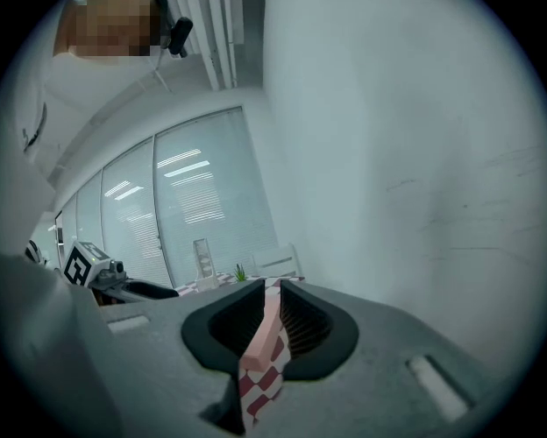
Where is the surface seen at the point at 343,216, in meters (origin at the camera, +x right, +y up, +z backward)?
(0.320, 0.009, -0.569)

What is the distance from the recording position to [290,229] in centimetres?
112.6

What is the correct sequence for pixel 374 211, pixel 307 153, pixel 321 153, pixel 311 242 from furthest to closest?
pixel 311 242
pixel 307 153
pixel 321 153
pixel 374 211

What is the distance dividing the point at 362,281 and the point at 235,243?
37.62 inches

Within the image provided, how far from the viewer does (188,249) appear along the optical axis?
1.076 metres

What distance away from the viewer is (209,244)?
109.4cm

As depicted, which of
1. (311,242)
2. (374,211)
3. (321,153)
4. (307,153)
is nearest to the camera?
(374,211)

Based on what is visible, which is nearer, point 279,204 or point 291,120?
point 291,120

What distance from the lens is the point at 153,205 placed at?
1043mm

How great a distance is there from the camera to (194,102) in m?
1.097

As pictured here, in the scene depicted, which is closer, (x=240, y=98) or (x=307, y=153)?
(x=307, y=153)

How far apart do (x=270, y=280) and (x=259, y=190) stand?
759 millimetres

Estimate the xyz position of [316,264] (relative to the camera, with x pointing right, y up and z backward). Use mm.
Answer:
(340, -370, -1006)

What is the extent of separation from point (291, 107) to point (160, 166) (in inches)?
53.57

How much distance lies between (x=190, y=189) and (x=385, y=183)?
4.458 feet

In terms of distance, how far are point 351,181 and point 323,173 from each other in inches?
8.54

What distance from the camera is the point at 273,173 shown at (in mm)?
1137

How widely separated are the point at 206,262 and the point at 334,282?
32.20 inches

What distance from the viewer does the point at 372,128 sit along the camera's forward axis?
0.292 metres

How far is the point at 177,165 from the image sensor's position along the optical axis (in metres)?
1.092

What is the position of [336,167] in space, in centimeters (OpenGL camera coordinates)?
(27.6, 22.5, -52.9)

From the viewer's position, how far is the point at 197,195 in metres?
1.101
